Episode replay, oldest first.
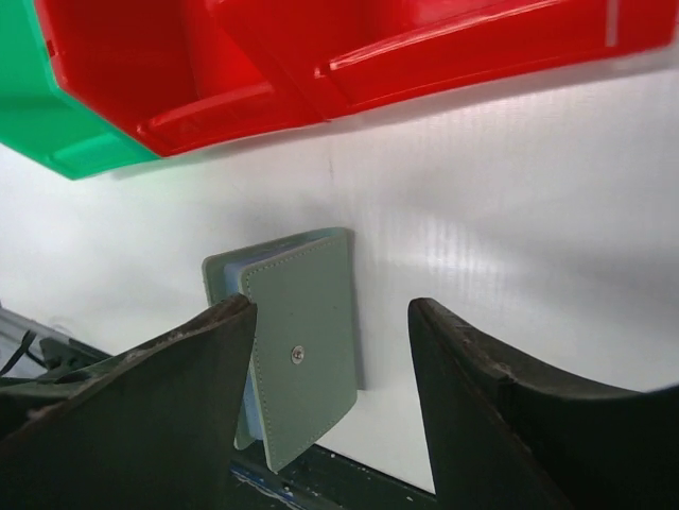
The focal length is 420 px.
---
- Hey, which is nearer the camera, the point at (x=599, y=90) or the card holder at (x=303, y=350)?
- the point at (x=599, y=90)
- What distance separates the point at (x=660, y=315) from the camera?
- I'd say 6.2 inches.
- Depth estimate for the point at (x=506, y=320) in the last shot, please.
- Looks like 7.5 inches.
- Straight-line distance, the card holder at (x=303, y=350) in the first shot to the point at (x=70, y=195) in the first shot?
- 12.2 inches or so.
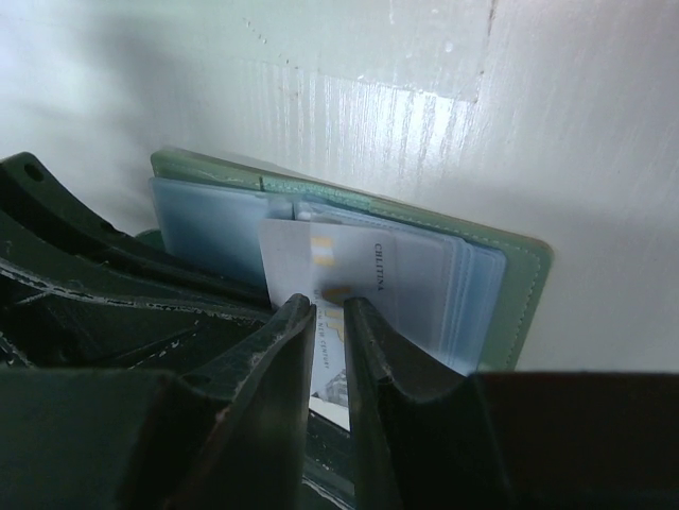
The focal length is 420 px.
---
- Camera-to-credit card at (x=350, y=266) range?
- About 5.8 inches from the camera.
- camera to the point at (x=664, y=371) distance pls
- Its depth is about 4.5 inches.
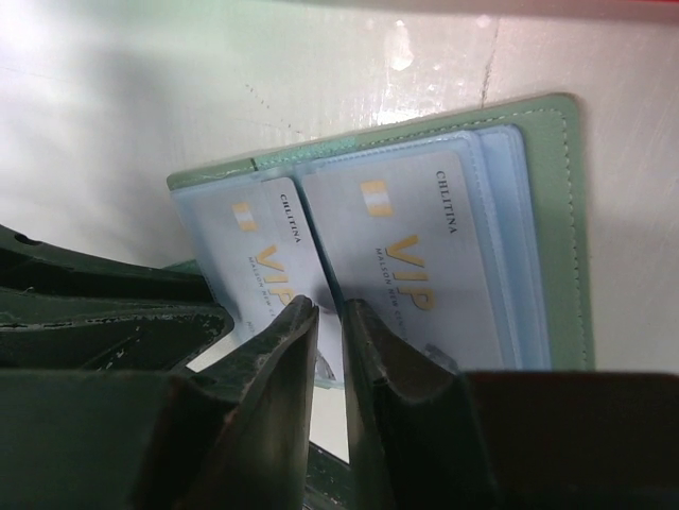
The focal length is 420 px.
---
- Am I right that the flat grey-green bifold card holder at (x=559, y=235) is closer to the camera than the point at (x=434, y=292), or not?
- Yes
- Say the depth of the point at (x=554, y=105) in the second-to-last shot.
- Depth: 4.0 inches.
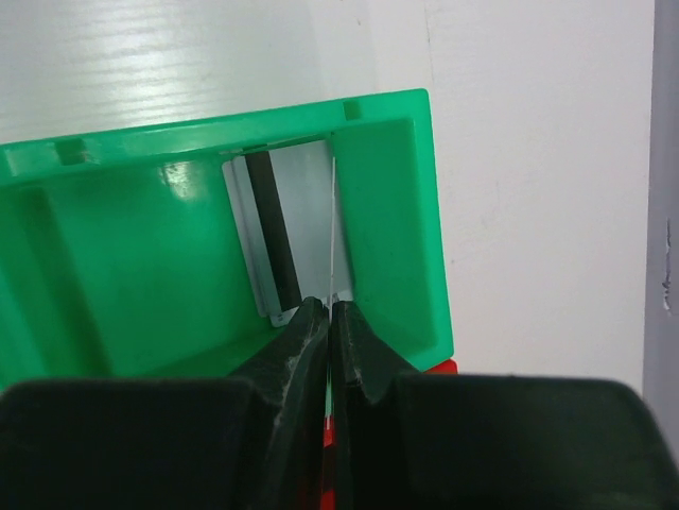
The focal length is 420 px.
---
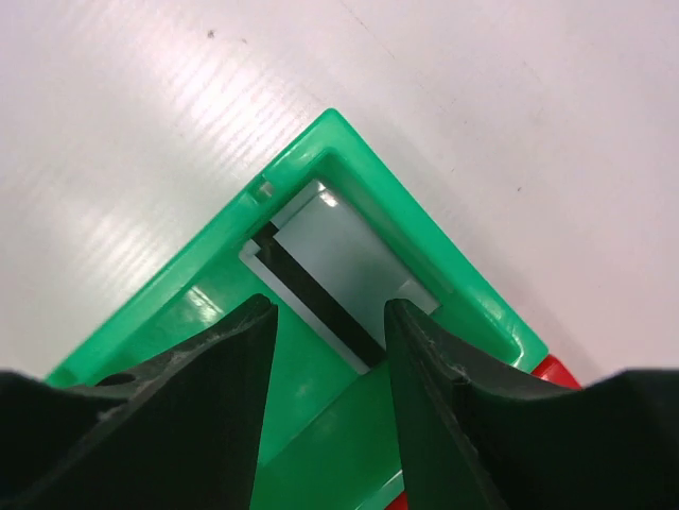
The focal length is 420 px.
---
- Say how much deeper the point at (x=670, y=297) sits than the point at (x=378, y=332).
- by 1.3 inches
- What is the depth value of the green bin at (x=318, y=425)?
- Maybe 8.3 inches.
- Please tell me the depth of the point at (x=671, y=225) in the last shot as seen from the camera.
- About 9.5 inches from the camera.
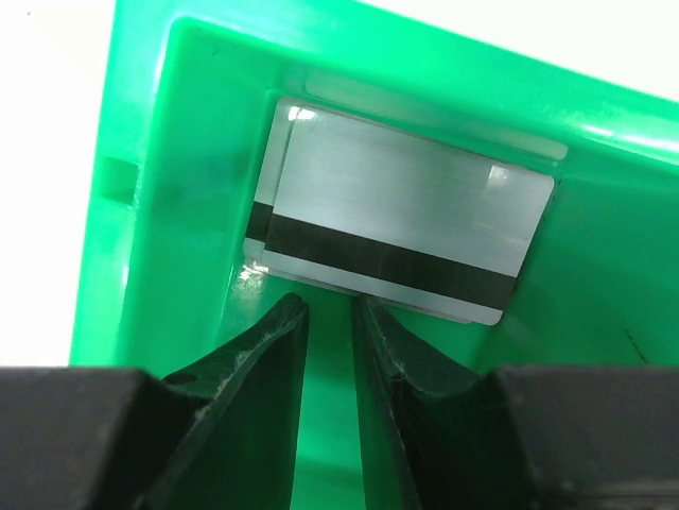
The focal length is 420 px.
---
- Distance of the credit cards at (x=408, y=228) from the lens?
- 5.4 inches from the camera.
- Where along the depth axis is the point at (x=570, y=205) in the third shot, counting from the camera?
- Around 4.1 inches.
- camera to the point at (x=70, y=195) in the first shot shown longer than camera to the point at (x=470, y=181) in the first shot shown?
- Yes
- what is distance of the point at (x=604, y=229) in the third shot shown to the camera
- Approximately 4.1 inches.
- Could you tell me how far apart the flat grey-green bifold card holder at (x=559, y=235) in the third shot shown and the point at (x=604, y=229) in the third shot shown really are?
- roughly 0.4 inches
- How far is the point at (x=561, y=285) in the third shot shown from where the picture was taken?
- Somewhere near 4.5 inches.
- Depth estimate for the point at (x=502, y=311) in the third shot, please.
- The camera is 4.9 inches from the point at (x=502, y=311) in the third shot.
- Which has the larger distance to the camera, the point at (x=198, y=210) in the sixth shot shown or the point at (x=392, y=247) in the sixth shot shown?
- The point at (x=392, y=247) in the sixth shot shown is the farther one.
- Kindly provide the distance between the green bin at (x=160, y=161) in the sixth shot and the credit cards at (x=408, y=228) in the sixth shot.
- roughly 3.4 inches
